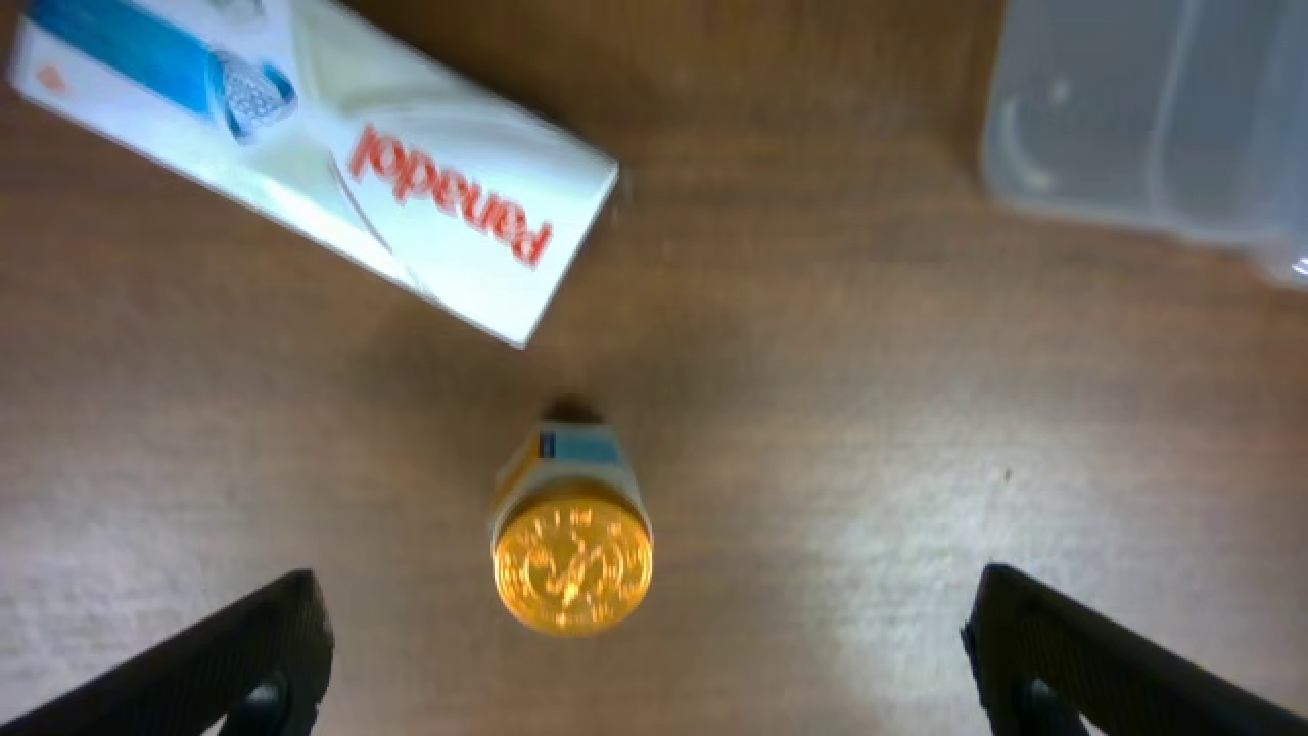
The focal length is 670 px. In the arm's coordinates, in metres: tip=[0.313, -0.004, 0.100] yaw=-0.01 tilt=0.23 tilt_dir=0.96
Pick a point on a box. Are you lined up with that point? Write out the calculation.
Box: at (256, 90)
Going straight down, the gripper lands at: (605, 382)
Error right in the image ≈ -0.078 m
Error up in the image ≈ 0.077 m
Image right, in the arm's axes = (cos(yaw), sin(yaw)) = (cos(-0.01), sin(-0.01)) = (1.000, -0.010)
Image up, in the arm's axes = (-sin(yaw), cos(yaw)) = (0.010, 1.000)
Move = error right × image right + error up × image up = -0.078 × (1.000, -0.010) + 0.077 × (0.010, 1.000) = (-0.077, 0.078) m
New position = tip + move = (0.313, -0.004) + (-0.077, 0.078) = (0.236, 0.074) m
Length of the move = √((-0.077)² + 0.078²) = 0.110 m
Lined up (within 0.02 m)? 0.110 ≥ 0.02, so no
